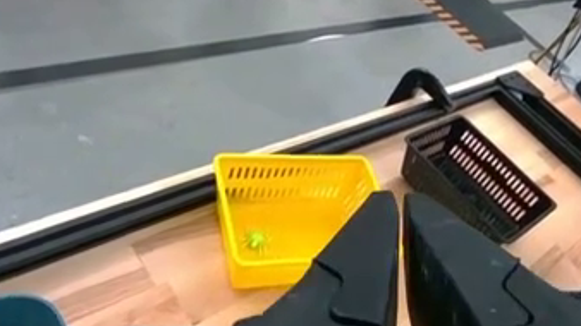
### distance from camera to the surface at (x=255, y=220)? Report lengths in cm.
approximately 52.6 centimeters

### The surface at (x=81, y=225) is how far from the camera? Report lengths in cm.
approximately 45.8 centimeters

### Distance from camera to the surface at (x=356, y=318): does it exceed 9 centimeters? (yes/no)
no

